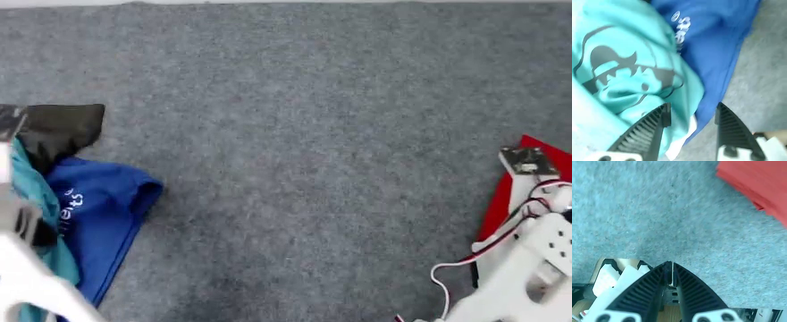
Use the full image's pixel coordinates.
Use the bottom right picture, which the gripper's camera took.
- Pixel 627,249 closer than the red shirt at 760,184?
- No
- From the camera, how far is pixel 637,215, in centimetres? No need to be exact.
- Measured from the camera, pixel 637,215 is 20 centimetres away.
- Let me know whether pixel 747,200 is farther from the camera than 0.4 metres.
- No
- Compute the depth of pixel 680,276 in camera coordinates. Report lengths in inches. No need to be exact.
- Seen from the camera, pixel 680,276 lies at a depth of 5 inches.
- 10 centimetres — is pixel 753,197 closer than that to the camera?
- No
